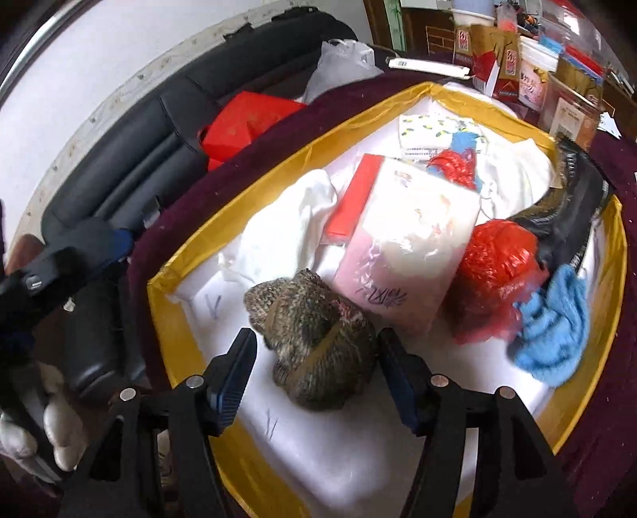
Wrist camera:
Quick check: how far is point (426, 287) from point (424, 371)? In cm, please. No need to be exact. Don't use digits. Answer: Four centimetres
How far is point (424, 371) from where the picture was taken? In cm, please. No need to be exact. Don't use digits. Answer: Eight centimetres
At what distance from the camera does point (337, 167) appear? In cm, please. No need to be exact. Don't use digits. Answer: Eighteen centimetres
Work out how much farther point (154, 371) lies from the camera than point (337, 389) does. In cm, please. No need to be exact. Don't use digits. Answer: Six centimetres
What distance is there between point (263, 191) and point (351, 187)? In cm, please. No need to be exact. Don't use digits. Answer: Six centimetres
between point (263, 191) and point (426, 287) which is further from camera Answer: Point (263, 191)
What's the straight distance from point (337, 389) over to point (154, 371)? In cm, please. No need to be exact. Don't use digits. Answer: Sixteen centimetres
please estimate depth for point (351, 187)
In cm, please. No need to be exact. Don't use digits. Answer: Sixteen centimetres
